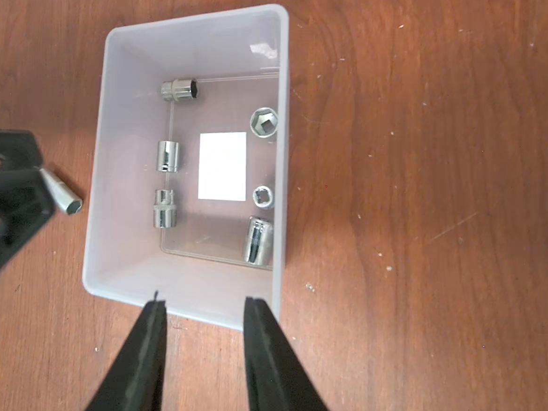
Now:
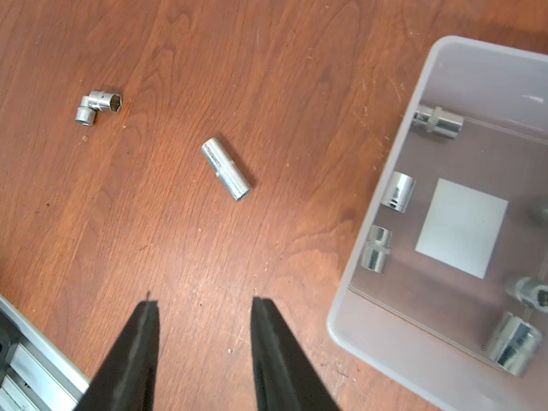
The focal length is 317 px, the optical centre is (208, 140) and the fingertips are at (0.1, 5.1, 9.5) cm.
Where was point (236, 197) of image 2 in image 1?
[65, 208]
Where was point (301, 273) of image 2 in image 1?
[131, 256]
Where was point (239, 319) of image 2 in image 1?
[98, 318]
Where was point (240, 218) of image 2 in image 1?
[81, 229]
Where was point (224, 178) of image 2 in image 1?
[54, 196]
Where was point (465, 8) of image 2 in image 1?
out of view
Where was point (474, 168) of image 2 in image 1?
[220, 116]
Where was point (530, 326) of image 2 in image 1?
[262, 222]
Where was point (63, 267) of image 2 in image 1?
out of view
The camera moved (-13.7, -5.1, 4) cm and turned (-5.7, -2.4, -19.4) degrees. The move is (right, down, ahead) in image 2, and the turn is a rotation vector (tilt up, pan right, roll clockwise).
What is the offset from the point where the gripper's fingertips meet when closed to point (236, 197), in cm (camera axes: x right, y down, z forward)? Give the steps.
In image 1: (65, 208)
Lens distortion: small
With the camera's turn undone = (65, 208) rotated by (5.7, 2.4, 19.4) degrees = (73, 128)
Shift in x = 73 - 236 = -163 px
Pixels from centre = 73 - 208 = -135 px
Depth = (focal length · move right - pixels from centre · move ahead) / shift = (317 · (-13.7) - (-135) · 4) / (-163) = (-4342.9 - (-540)) / (-163) = -3802.9 / (-163) = 23.3 cm
Right of the camera ≈ 2.1 cm
Down from the camera ≈ 3.9 cm
Offset = (right, down, depth) - fingertips = (2.1, 3.9, 23.3) - (0.1, 5.1, 9.5) = (2.0, -1.2, 13.8) cm
Would closing now pinch that exact spot? no
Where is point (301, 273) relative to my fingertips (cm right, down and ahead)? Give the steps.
In image 1: (131, 256)
Lens distortion: small
With the camera's turn undone = (131, 256) rotated by (5.7, 2.4, 19.4) degrees = (119, 193)
Shift in x = 119 - 301 = -182 px
Pixels from centre = 119 - 208 = -89 px
Depth = (focal length · move right - pixels from centre · move ahead) / shift = (317 · (-13.7) - (-89) · 4) / (-182) = (-4342.9 - (-356)) / (-182) = -3986.9 / (-182) = 21.9 cm
Right of the camera ≈ 6.5 cm
Down from the camera ≈ 8.6 cm
Offset = (right, down, depth) - fingertips = (6.5, 8.6, 21.9) - (0.1, 5.1, 9.5) = (6.4, 3.5, 12.4) cm
Would closing now pinch that exact spot? no
